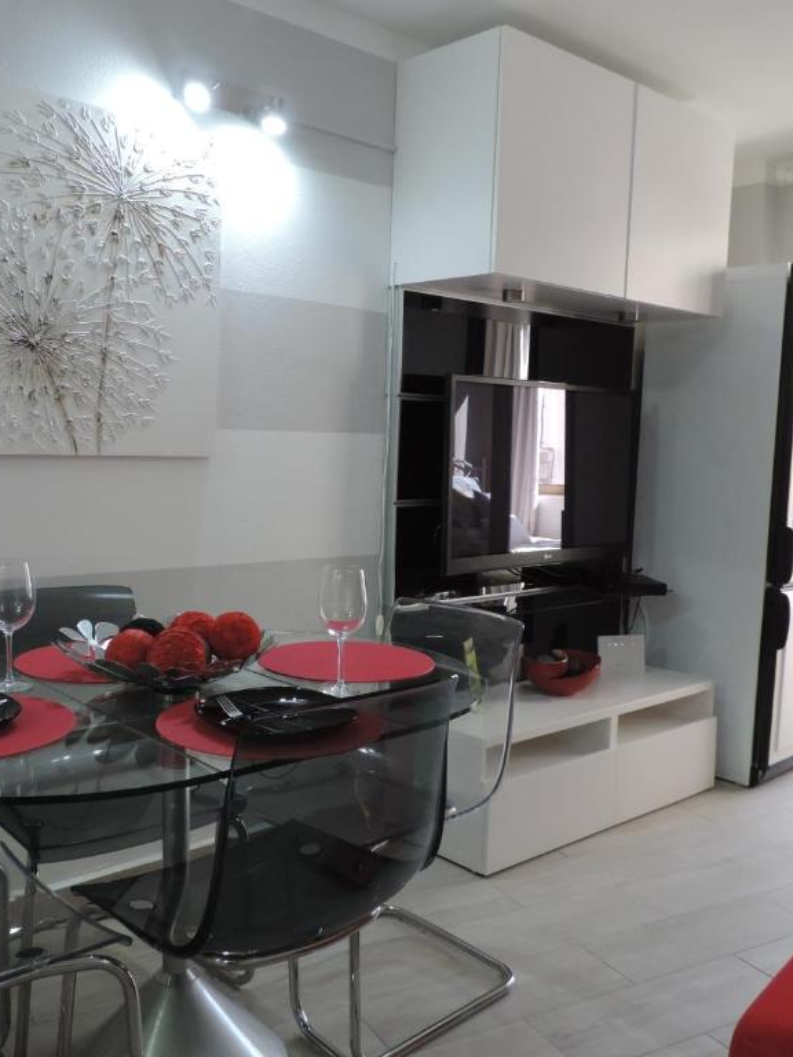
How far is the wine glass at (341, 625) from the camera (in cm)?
190.3
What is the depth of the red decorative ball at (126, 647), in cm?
175.8
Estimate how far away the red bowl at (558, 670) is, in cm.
332.2
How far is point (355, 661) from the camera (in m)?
2.10
